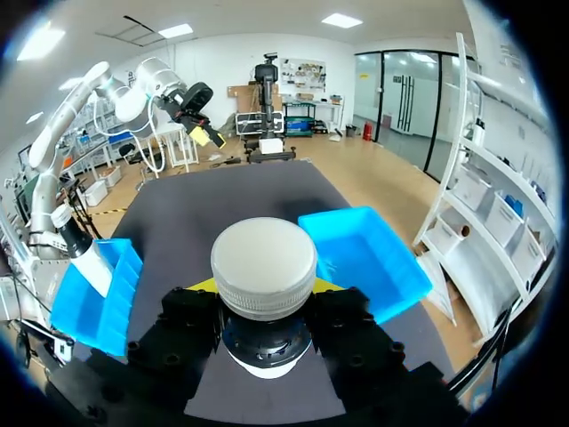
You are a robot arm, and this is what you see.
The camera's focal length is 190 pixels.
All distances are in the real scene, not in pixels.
Distance (the point at (x=158, y=92), the point at (x=182, y=156)) ... 3000 millimeters
the point at (x=398, y=92) depth ... 2653 millimeters
farther target (the point at (x=151, y=258), the point at (x=182, y=156)) ... the point at (x=182, y=156)
the point at (x=398, y=92) to the point at (x=151, y=258) straight line ... 4407 millimeters
the point at (x=211, y=178) farther than the point at (x=158, y=92) by ... 295 millimeters
the point at (x=405, y=295) vs the point at (x=316, y=115) closest ... the point at (x=405, y=295)
